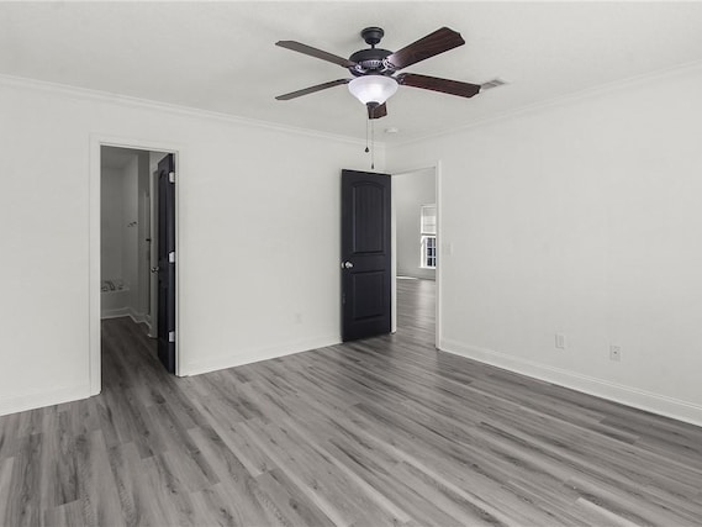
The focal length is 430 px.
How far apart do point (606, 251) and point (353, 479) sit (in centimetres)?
269

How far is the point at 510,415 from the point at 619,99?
2587 mm

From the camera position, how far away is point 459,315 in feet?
15.6

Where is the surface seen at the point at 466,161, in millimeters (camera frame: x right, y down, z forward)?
(1240, -1096, 4603)

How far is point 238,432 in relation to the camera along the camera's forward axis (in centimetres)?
292

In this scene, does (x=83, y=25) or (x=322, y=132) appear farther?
(x=322, y=132)

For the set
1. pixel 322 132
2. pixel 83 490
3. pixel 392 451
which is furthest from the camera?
pixel 322 132

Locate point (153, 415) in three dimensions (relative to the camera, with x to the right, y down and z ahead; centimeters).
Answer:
(-147, 113, 319)

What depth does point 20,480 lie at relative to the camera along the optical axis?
2.33m

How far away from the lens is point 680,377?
314 centimetres

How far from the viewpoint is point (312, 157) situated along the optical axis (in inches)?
194

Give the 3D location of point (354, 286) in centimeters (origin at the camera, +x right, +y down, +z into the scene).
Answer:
(4, 29, 526)

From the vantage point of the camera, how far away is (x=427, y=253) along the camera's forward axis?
11.9 meters

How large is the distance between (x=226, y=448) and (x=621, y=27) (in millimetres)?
3414

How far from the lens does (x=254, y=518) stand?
79.9 inches

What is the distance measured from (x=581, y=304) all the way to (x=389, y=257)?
2.50m

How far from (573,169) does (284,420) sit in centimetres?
314

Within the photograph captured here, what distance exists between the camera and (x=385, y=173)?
556cm

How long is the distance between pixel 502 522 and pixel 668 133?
2.92 m

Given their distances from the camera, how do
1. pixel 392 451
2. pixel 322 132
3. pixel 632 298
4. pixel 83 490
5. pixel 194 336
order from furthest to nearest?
pixel 322 132, pixel 194 336, pixel 632 298, pixel 392 451, pixel 83 490

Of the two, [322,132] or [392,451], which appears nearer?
[392,451]

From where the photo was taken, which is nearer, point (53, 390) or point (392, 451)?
point (392, 451)

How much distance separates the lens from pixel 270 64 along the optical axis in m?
2.93
